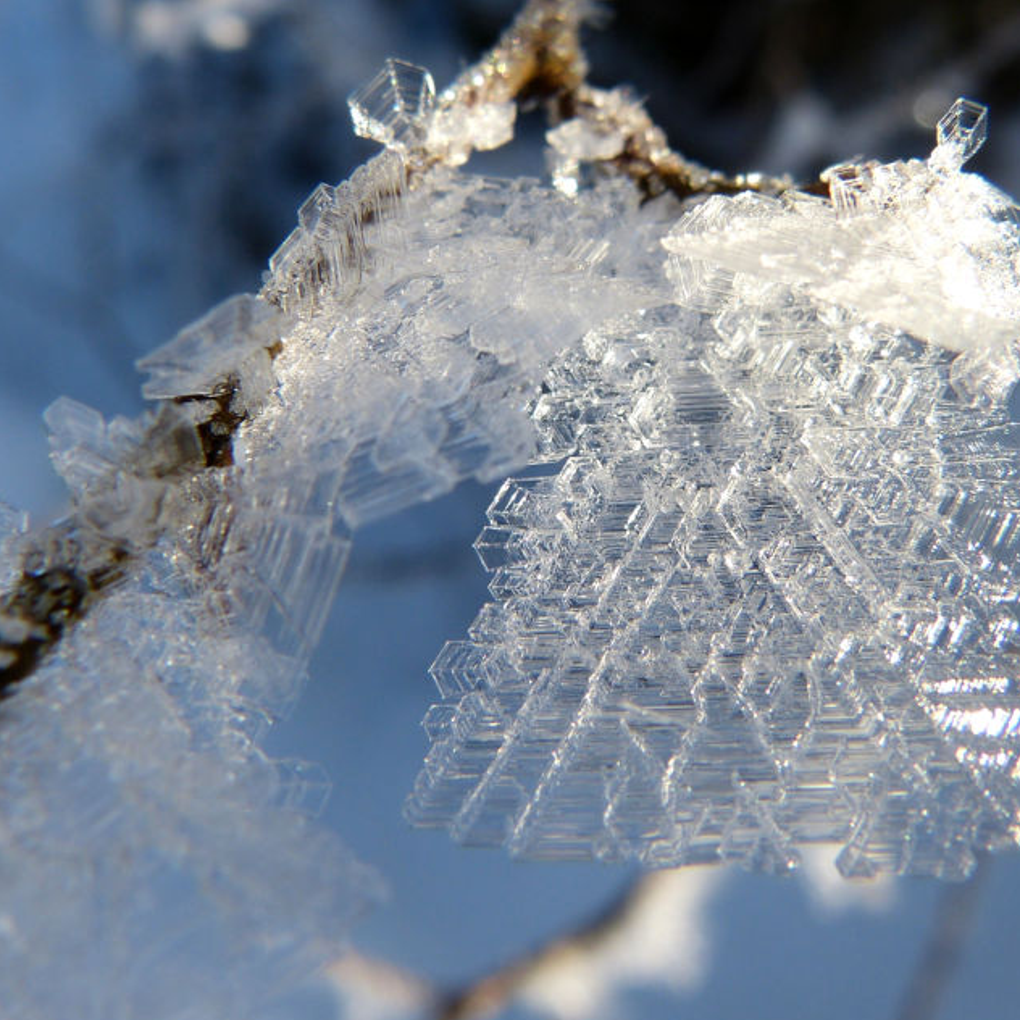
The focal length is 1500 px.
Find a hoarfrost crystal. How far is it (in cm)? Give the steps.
Position in the image: (777, 554)
Edges: (609, 851), (977, 115)
Size in pixels = √((977 - 609)² + (851 - 115)²) = 823 px
Actual size ≈ 2.7 cm
Depth = focal length · actual size / size in pixels = 1500 · 2.7 / 823 = 4.9 cm
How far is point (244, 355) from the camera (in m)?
0.045
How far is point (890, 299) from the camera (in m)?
0.046
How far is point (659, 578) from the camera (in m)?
0.048
